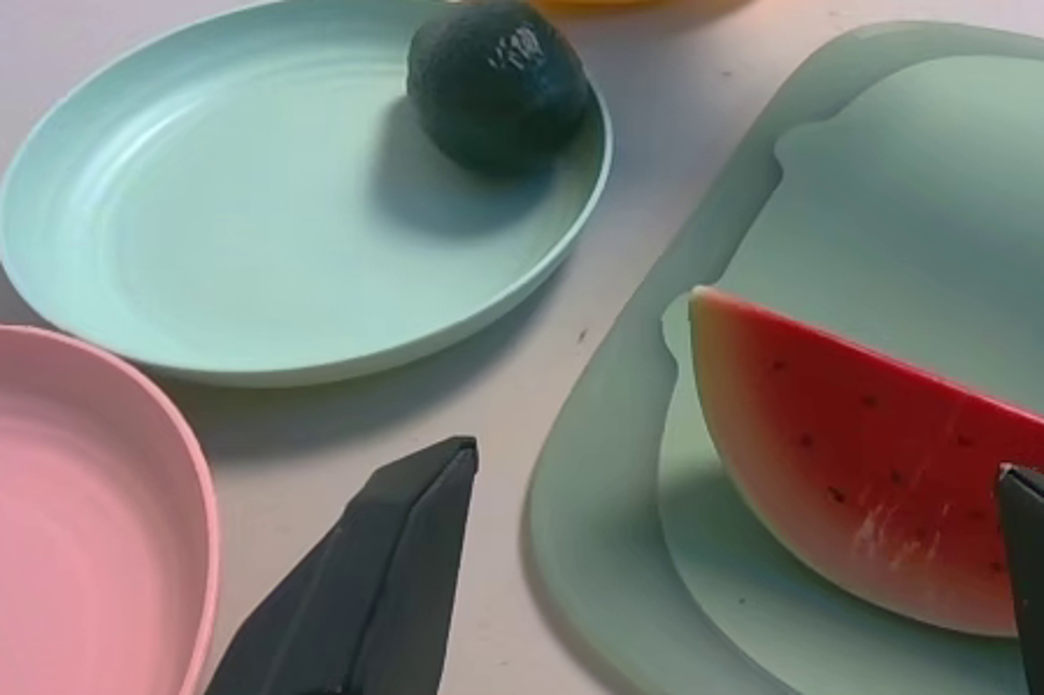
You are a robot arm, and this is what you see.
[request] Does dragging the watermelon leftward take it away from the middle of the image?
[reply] No.
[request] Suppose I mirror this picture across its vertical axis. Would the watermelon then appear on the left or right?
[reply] Left.
